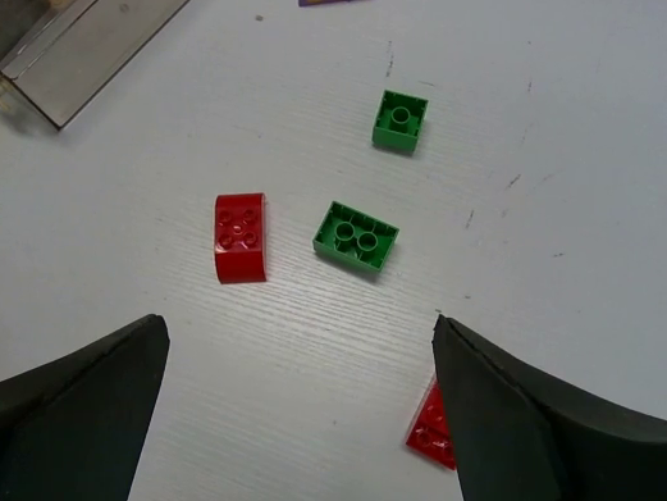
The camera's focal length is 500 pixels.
Relative to the camera, the spot at (612, 177) sits at a depth of 14 inches.
In camera coordinates, the spot at (362, 493) has a depth of 12 inches.
When the spot at (380, 476) and the spot at (160, 169) are compared by camera distance, the farther is the spot at (160, 169).
The segment joining the spot at (392, 477) and the spot at (160, 169) has a length of 10 inches.
